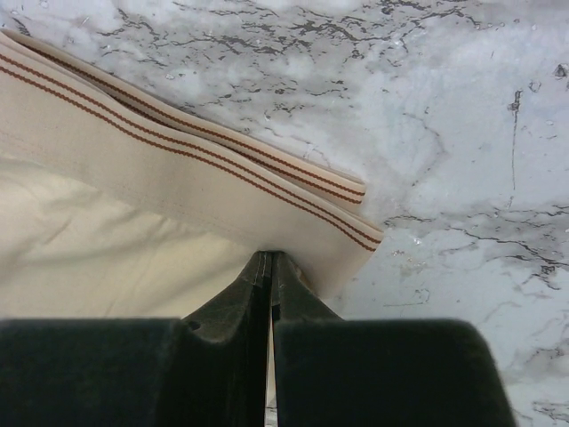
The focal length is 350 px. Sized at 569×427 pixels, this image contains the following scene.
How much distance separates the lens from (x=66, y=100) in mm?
132

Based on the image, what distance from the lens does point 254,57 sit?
0.125 metres

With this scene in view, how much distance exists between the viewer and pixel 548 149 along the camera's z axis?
0.423 ft

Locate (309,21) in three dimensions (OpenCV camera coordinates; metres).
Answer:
(0.008, -0.067, 0.119)

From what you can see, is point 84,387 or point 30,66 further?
point 30,66

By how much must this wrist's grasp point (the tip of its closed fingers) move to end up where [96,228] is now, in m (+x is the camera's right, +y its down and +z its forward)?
(-0.077, -0.014, 0.002)

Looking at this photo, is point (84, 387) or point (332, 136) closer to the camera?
point (84, 387)

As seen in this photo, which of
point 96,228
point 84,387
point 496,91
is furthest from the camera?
point 96,228

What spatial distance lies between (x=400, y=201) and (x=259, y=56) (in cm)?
7.7

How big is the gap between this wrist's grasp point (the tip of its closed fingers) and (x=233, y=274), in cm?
2.1

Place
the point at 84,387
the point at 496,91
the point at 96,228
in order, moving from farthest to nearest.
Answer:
the point at 96,228
the point at 496,91
the point at 84,387

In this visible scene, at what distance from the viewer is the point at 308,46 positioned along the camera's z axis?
0.122 metres

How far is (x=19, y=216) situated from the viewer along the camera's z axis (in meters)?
0.150

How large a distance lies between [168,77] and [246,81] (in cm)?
2.9

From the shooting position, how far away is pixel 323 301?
0.159 metres

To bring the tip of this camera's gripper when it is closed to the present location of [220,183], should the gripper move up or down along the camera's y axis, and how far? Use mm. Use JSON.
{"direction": "up", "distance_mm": 33}

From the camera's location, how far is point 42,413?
0.094 feet

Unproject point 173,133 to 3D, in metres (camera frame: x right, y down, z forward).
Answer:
(-0.044, -0.032, 0.135)

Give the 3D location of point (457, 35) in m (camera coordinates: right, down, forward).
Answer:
(0.058, -0.062, 0.118)

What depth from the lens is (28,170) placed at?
0.469 feet

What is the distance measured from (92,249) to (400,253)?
13.6cm

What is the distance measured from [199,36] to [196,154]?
0.042m

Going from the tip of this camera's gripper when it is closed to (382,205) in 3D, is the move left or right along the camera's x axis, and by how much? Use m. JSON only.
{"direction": "right", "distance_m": 0.044}

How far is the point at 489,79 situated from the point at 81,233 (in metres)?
0.174

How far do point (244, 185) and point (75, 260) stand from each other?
0.291 feet

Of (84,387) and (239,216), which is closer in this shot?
(84,387)

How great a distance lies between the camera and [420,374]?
3.0cm
